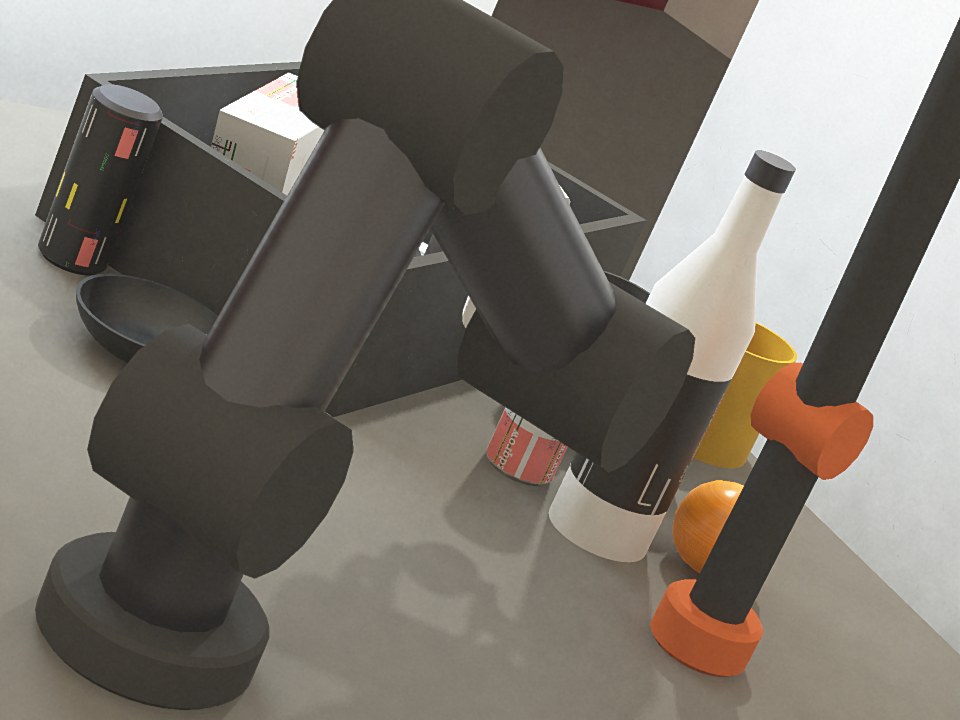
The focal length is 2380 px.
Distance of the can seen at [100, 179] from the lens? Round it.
1.7 m

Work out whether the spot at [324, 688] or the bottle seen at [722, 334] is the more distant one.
the bottle seen at [722, 334]

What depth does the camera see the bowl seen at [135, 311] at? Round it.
1.7 m

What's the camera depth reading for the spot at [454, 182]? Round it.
1.2 m

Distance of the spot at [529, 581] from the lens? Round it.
1.6 m

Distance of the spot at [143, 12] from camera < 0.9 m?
nope

